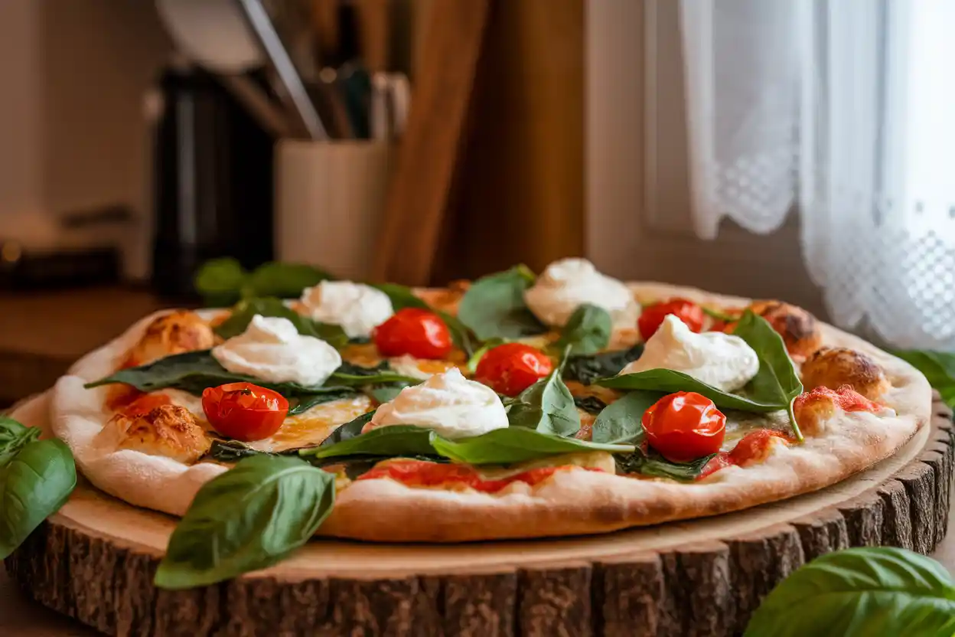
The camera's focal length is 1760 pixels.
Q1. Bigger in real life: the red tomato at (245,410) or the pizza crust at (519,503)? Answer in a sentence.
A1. The bigger one is the pizza crust.

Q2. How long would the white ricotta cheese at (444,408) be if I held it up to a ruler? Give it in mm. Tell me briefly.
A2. 46 mm or so.

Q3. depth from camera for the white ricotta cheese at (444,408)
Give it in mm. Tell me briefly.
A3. Looks like 624 mm.

